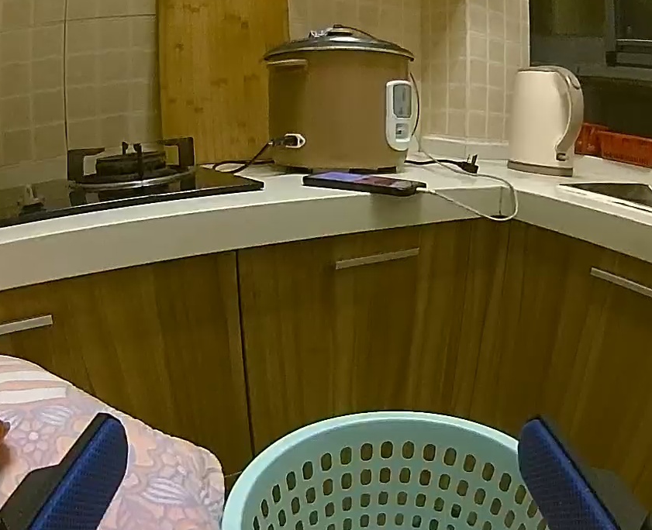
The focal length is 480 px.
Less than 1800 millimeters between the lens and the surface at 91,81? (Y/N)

Y

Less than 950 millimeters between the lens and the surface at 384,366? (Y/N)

Y

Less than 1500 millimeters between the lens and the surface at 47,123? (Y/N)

Y

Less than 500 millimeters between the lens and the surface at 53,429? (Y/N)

Y

